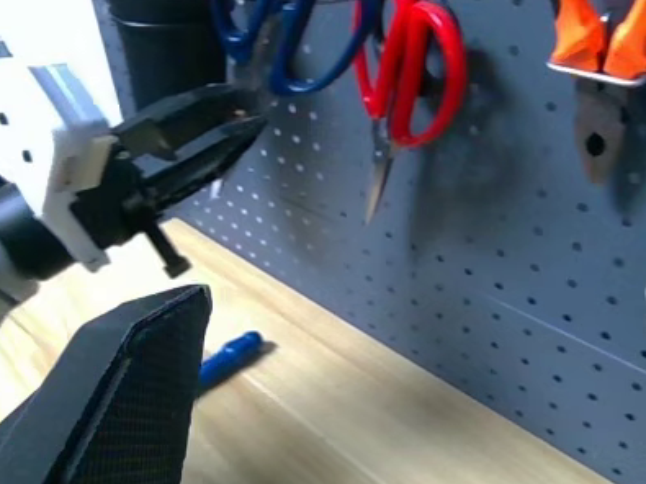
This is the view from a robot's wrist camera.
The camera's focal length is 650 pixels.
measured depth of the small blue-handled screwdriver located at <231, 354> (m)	0.518
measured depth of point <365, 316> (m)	0.544
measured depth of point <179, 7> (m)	0.406
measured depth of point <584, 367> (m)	0.385
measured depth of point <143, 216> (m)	0.322
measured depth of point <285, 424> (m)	0.465
